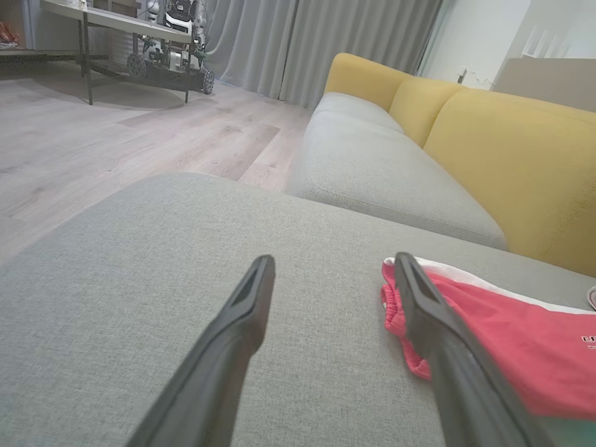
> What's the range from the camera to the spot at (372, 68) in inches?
Approx. 87.1 in.
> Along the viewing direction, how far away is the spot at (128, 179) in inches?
Approx. 44.3 in.
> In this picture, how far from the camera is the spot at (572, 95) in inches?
Approx. 37.5 in.
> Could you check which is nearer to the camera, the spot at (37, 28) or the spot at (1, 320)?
The spot at (1, 320).
